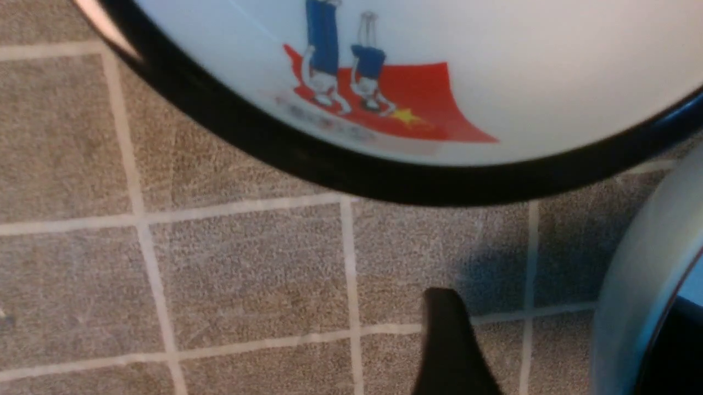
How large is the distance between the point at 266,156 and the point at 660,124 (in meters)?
0.053

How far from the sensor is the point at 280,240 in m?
0.118

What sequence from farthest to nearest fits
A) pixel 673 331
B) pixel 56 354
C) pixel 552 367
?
pixel 552 367 > pixel 56 354 > pixel 673 331

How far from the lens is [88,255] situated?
114 mm

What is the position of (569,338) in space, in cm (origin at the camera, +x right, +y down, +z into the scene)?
(6.0, 3.8, 13.9)

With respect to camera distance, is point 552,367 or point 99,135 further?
point 552,367

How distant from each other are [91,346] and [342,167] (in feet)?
0.299

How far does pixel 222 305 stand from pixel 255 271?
12mm

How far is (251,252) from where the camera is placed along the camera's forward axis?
118 millimetres

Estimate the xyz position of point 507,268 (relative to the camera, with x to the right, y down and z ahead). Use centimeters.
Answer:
(4.0, 1.7, 12.9)

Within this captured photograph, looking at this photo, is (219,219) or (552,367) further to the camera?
(552,367)

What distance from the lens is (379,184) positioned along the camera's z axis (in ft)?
0.225

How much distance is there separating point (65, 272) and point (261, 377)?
5.4cm

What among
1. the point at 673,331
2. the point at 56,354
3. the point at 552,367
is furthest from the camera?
the point at 552,367

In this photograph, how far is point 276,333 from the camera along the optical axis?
4.99 inches

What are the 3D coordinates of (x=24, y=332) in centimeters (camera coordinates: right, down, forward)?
(-7.8, 3.1, 11.8)

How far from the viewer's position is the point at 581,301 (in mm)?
135

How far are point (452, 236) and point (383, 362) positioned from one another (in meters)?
0.040

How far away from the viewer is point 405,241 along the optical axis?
0.402 feet

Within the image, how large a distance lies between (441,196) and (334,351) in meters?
0.076

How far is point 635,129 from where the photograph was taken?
0.067 meters

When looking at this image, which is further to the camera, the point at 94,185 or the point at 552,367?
the point at 552,367

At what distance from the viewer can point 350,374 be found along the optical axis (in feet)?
0.439
